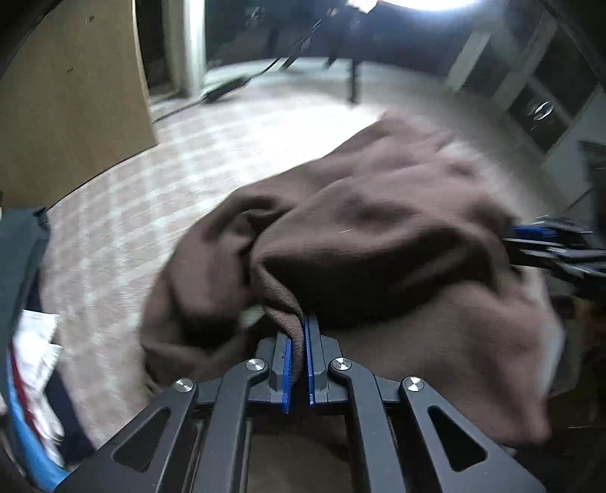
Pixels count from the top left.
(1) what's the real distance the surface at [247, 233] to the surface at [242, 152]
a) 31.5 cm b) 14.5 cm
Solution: b
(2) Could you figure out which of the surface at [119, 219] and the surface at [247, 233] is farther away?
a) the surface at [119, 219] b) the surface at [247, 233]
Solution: a
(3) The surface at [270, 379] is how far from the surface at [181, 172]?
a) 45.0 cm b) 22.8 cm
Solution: b
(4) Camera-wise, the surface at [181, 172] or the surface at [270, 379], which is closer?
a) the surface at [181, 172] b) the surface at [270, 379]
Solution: b
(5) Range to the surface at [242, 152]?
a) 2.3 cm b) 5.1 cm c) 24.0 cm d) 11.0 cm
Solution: c
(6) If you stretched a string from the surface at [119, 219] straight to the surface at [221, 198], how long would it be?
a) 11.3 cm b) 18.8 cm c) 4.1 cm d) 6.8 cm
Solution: a
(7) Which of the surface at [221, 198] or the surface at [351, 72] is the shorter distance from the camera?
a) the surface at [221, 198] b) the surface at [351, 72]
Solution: a
